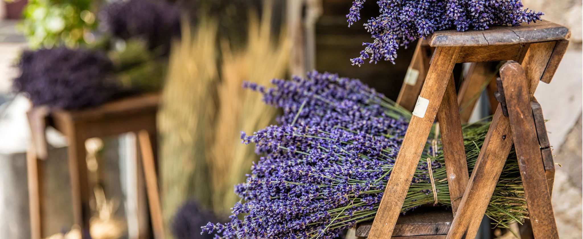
[request] distance camera the blurred purple lavender bunch at (66, 77)
[reply] Approximately 2.05 metres
[request] Need depth of the stool leg at (453, 145) from the camera.
[reply] Approximately 1.24 metres
[request] the depth at the bundle of stems at (188, 118)?
[reply] Approximately 2.14 metres
[request] Is the spot at (406, 22) located more distant from the camera compared to the spot at (109, 83)? (yes/no)
[reply] No
[request] Distance from the weathered wood at (500, 35) to the stool leg at (453, 145)?
[reply] Approximately 0.24 metres
[request] What's the distance to the weathered wood at (500, 35) from the camera position?
[reply] Approximately 1.15 metres
